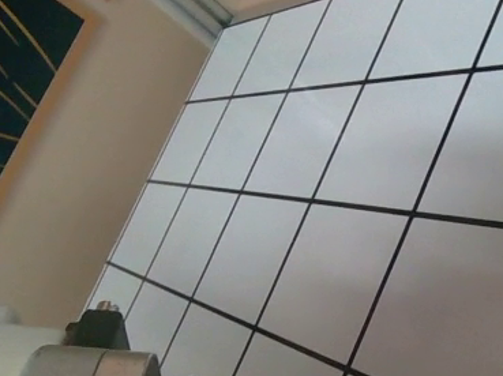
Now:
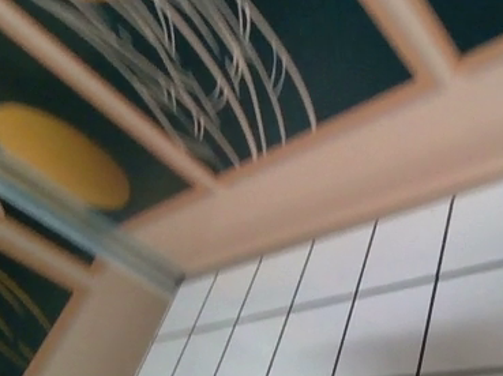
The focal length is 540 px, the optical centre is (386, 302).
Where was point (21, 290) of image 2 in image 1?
[9, 8]
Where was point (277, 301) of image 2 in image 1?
[348, 63]
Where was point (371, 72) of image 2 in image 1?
out of view
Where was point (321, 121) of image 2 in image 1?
out of view
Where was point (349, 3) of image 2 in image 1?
out of view
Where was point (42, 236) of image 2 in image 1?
out of view
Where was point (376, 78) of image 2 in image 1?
out of view
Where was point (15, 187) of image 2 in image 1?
out of view
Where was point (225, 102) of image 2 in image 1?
out of view
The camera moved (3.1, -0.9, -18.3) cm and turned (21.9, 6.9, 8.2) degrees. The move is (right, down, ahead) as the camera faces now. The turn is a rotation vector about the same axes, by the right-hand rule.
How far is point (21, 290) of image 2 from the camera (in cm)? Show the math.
Match in image 1: (9, 8)
Lens distortion: too large to triangulate
Estimated depth ≈ 73.8 cm
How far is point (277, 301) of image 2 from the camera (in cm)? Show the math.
Match in image 1: (348, 63)
Lens distortion: small
Corrected for the turn = (348, 63) rotated by (-21.9, -6.9, -8.2) degrees = (270, 293)
Parallax in y = 293 − 301 = -8 px, too small to triangulate
Estimated depth ≈ 64.2 cm
